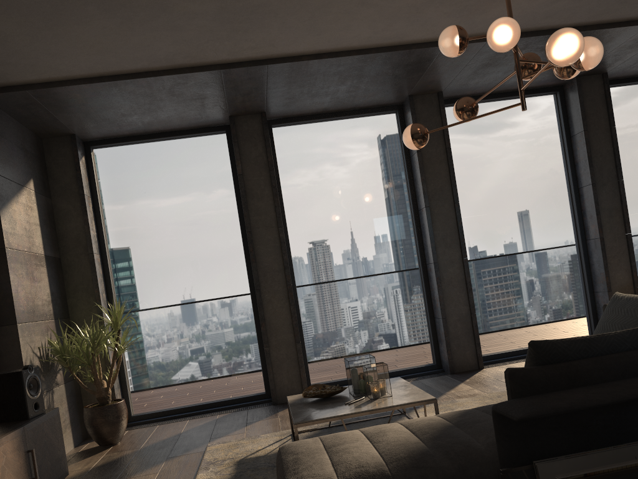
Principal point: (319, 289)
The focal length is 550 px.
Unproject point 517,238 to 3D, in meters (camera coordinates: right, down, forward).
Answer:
(2.27, -0.59, 6.29)

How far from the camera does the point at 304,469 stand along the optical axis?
238cm

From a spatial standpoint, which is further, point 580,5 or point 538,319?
point 538,319

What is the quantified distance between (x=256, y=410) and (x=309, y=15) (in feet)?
11.9

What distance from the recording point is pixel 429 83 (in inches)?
220

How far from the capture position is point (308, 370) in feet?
19.6

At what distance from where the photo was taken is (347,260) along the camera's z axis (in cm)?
607

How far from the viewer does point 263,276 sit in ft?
18.7

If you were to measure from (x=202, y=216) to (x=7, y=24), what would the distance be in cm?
269

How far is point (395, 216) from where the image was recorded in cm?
614

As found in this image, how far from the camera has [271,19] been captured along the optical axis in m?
3.90

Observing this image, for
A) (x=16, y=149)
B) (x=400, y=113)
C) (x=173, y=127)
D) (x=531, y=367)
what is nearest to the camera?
(x=531, y=367)

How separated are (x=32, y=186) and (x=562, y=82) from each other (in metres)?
5.69

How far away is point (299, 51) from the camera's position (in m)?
4.49

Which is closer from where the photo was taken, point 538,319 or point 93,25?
point 93,25

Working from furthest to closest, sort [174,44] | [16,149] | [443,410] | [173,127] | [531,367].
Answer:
1. [173,127]
2. [16,149]
3. [443,410]
4. [174,44]
5. [531,367]

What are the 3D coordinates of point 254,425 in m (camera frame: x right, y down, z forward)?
(-0.57, 1.21, 4.90)

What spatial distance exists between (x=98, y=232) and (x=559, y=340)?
485cm

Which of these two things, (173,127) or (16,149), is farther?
(173,127)

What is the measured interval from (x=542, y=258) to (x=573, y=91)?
188 cm

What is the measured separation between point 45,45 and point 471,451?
3.75 meters

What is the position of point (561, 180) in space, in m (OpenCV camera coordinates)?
(2.79, -1.26, 6.35)

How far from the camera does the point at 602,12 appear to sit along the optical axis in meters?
4.62
